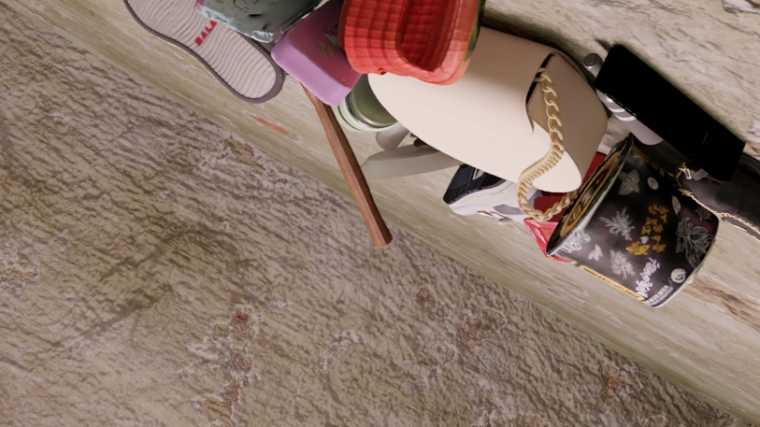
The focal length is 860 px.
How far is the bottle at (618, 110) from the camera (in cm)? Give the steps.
Edges: (584, 56), (650, 144)
True span ≈ 8.6 cm
Apparent span = √((650 − 584)² + (144 − 56)²) = 110 px
Depth = focal length × true span ÷ apparent span = 860 × 8.6 ÷ 110 = 67.2 cm
